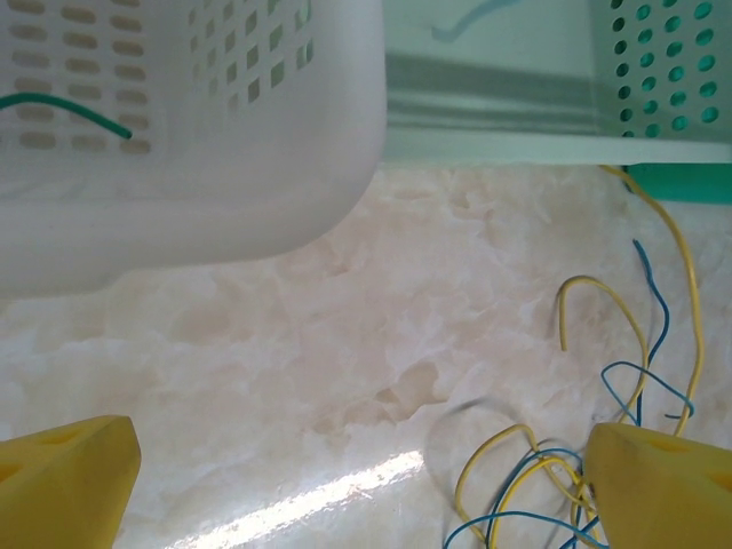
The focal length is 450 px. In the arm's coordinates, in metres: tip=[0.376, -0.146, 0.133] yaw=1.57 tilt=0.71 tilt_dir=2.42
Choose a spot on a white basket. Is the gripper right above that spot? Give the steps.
White basket: pixel (249, 100)
Going straight down, the gripper lands at: (228, 370)
Offset right in the image ≈ -0.012 m, ignoring height (the point only appears right of the landing spot because of the viewpoint)
Offset up in the image ≈ 0.091 m
Image right, in the arm's axes = (cos(yaw), sin(yaw)) = (cos(1.57), sin(1.57)) = (0.001, 1.000)
Image up, in the arm's axes = (-sin(yaw), cos(yaw)) = (-1.000, 0.001)
Move = offset right · image right + offset up · image up = -0.012 · (0.001, 1.000) + 0.091 · (-1.000, 0.001) = (-0.091, -0.012) m
Goal = tip + move = (0.376, -0.146) + (-0.091, -0.012) = (0.285, -0.158) m
Distance to move = √((-0.091)² + (-0.012)²) = 0.092 m
Lined up (within 0.02 m)? 0.092 ≥ 0.02, so no
